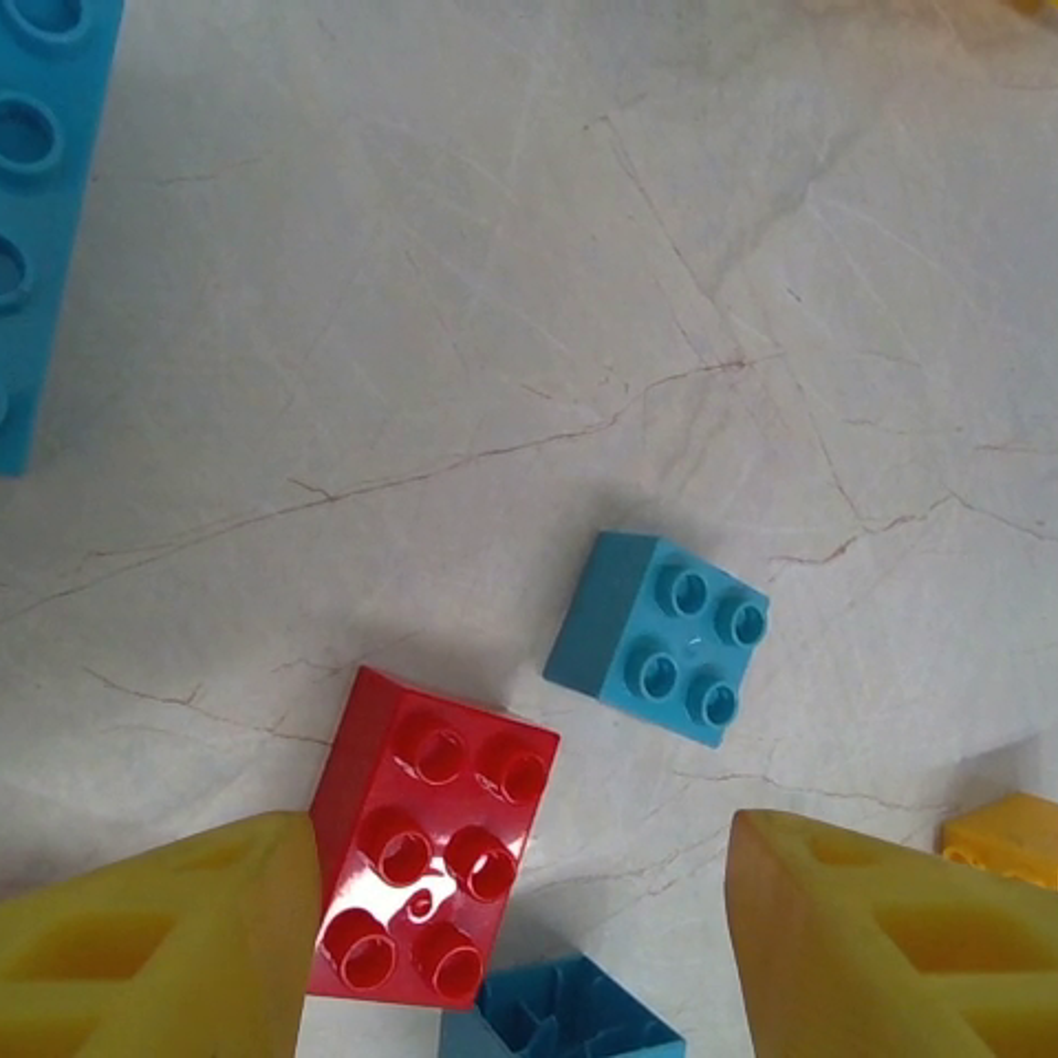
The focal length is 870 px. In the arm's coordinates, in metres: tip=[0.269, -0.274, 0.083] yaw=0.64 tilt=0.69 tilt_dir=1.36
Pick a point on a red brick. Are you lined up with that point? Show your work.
Red brick: at (428, 838)
Where the gripper would land if lowered vertically: (354, 756)
Gap right in the image: about 0.009 m
Gap up in the image: about -0.013 m
Image right, in the arm's axes = (cos(yaw), sin(yaw)) = (cos(0.64), sin(0.64)) = (0.802, 0.597)
Image up, in the arm's axes = (-sin(yaw), cos(yaw)) = (-0.597, 0.802)
Move = gap right * image right + gap up * image up = 0.009 * (0.802, 0.597) + (-0.013) * (-0.597, 0.802) = (0.015, -0.005) m
Target = tip + move = (0.269, -0.274) + (0.015, -0.005) = (0.284, -0.279) m
Length of the move = sqrt(0.015^2 + (-0.005)^2) = 0.016 m
Lined up (within 0.02 m)? 0.016 < 0.02, so yes
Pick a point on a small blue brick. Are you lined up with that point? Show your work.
Small blue brick: at (660, 635)
Where the gripper would land if lowered vertically: (354, 756)
Gap right in the image: about 0.056 m
Gap up in the image: about 0.015 m
Image right, in the arm's axes = (cos(yaw), sin(yaw)) = (cos(0.64), sin(0.64)) = (0.802, 0.597)
Image up, in the arm's axes = (-sin(yaw), cos(yaw)) = (-0.597, 0.802)
Move = gap right * image right + gap up * image up = 0.056 * (0.802, 0.597) + 0.015 * (-0.597, 0.802) = (0.036, 0.045) m
Target = tip + move = (0.269, -0.274) + (0.036, 0.045) = (0.305, -0.229) m
Length of the move = sqrt(0.036^2 + 0.045^2) = 0.058 m
Lined up (within 0.02 m)? 0.058 >= 0.02, so no
